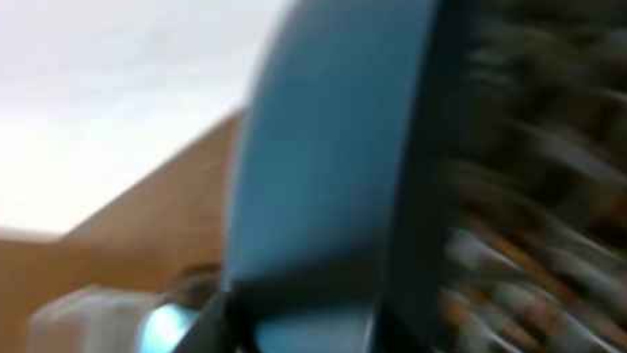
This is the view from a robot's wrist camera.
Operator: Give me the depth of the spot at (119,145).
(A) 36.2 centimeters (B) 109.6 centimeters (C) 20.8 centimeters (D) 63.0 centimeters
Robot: D
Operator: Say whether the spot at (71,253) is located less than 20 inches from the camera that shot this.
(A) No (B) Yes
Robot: A
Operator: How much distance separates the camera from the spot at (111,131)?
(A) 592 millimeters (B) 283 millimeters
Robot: A
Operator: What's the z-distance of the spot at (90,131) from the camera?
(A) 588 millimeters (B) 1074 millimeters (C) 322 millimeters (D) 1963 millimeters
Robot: A
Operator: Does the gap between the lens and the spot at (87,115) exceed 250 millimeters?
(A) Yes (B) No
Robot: A
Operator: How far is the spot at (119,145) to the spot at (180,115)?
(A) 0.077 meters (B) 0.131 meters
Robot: B
